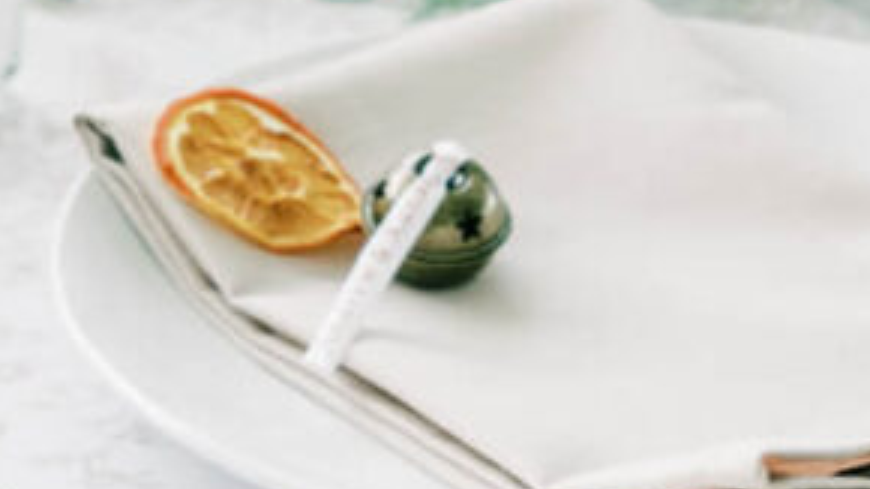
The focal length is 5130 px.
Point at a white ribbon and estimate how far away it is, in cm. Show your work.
Pixel: (382, 256)
Opposite edges: (316, 373), (454, 142)
Size in pixels = √((454 − 316)² + (373 − 142)²) = 269 px
Actual size ≈ 5.9 cm
Depth = focal length × actual size / size in pixels = 5130 × 5.9 / 269 = 112.5 cm
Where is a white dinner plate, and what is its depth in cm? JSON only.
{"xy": [844, 115], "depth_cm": 125.9}
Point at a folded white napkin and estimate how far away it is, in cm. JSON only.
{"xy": [691, 301], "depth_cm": 115.1}
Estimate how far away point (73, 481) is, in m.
1.104
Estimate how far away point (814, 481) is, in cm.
105.6
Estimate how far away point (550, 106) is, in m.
1.222
